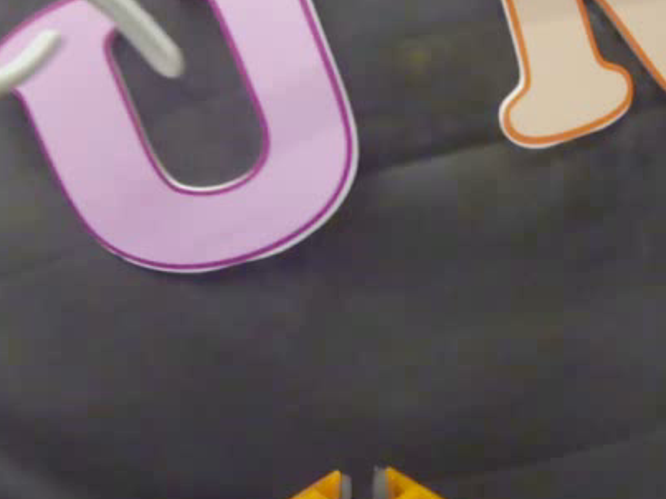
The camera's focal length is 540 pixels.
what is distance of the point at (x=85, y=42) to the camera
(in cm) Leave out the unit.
35.7
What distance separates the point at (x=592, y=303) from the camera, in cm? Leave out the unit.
40.5
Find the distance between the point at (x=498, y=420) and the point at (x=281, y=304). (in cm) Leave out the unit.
23.2
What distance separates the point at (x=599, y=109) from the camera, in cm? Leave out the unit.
34.5
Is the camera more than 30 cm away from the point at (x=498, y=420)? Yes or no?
Yes.
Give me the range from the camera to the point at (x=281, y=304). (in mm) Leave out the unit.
417
